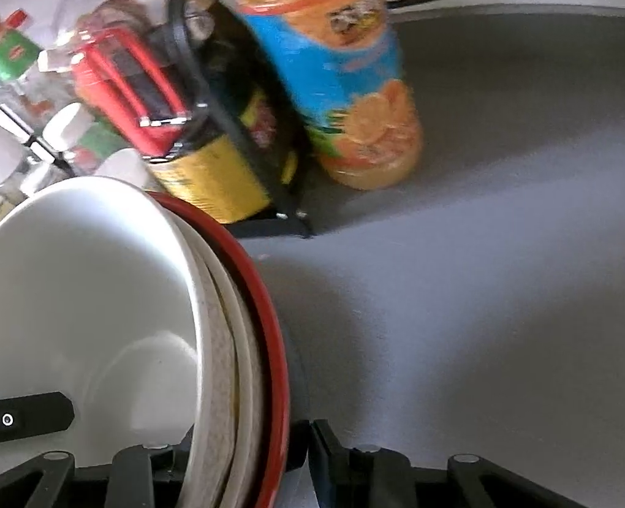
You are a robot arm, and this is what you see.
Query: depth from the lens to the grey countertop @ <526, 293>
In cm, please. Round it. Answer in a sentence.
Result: Relative to the camera, the grey countertop @ <526, 293> sits at a depth of 27 centimeters.
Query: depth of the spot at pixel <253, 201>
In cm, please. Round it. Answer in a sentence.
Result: Relative to the camera, the spot at pixel <253, 201> sits at a depth of 34 centimeters.
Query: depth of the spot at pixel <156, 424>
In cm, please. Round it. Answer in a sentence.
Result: Relative to the camera, the spot at pixel <156, 424> sits at a depth of 16 centimeters.
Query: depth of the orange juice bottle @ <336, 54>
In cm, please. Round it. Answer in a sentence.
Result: Relative to the camera, the orange juice bottle @ <336, 54> sits at a depth of 25 centimeters.
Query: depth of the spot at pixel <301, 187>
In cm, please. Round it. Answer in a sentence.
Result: Relative to the camera, the spot at pixel <301, 187> sits at a depth of 37 centimeters.
